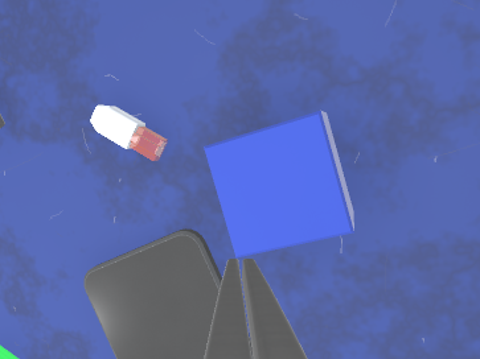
- What's the camera depth reading for the phone (inches)? No need to be exact.
- 10 inches
- Where along the depth axis is the plug, counting from the camera (inches)? No need to be exact.
- 9 inches
- how to center the jaws on the phone? left or right, up or down, how much
Use inches. No need to be exact.
- left 1 inch, down 4 inches
- Distance, please: fingertips to the cube located at 282,185. Use inches. No need to be exact.
- 3 inches
- Would you say the plug is left or right of the gripper?
- left
- Could you estimate how far pixel 249,104 is from the fingertips of the gripper (inches)? No need to be exact.
- 5 inches
